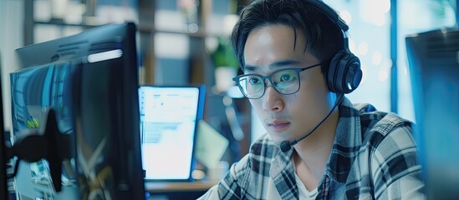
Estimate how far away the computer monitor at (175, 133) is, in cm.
211.5
